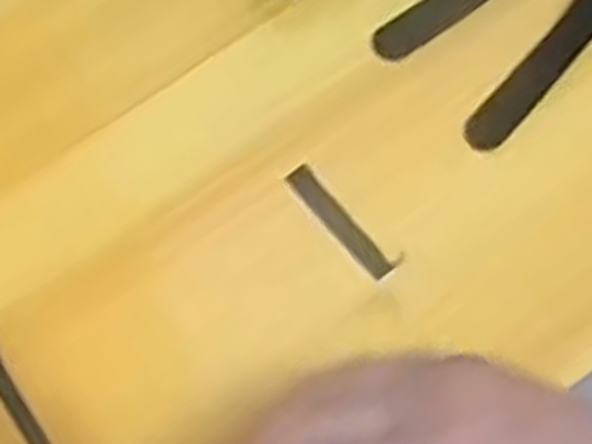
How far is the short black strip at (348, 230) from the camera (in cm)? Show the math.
Opposite edges: (291, 172), (390, 275)
Actual size ≈ 6.2 cm
Apparent size = sqrt((390 - 291)^2 + (275 - 172)^2) = 143 px
Focal length ≈ 1130 px
Depth = focal length * actual size / apparent size = 1130 * 6.2 / 143 = 49.0 cm
